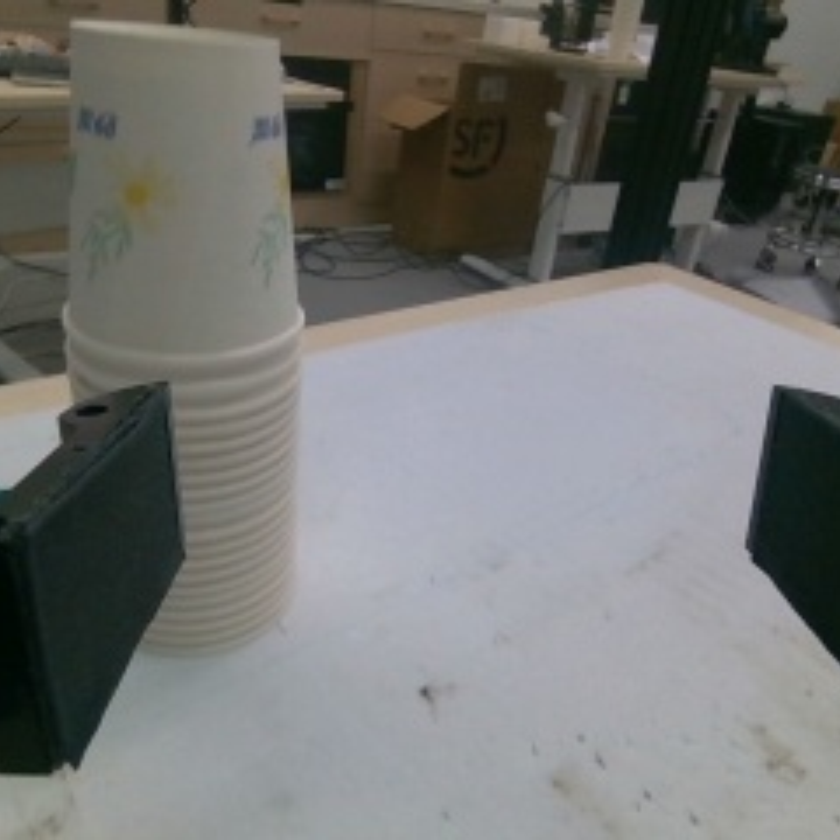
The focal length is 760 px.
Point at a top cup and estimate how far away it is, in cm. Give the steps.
Position in the image: (180, 201)
Endpoints: (76, 186), (290, 189)
Size in the image = sqrt((290 - 76)^2 + (189 - 186)^2) = 214 px
Physical size: about 5.5 cm
Depth = focal length * physical size / size in the image = 760 * 5.5 / 214 = 19.5 cm
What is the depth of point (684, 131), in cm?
137.4
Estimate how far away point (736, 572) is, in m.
0.330
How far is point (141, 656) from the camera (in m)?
0.257
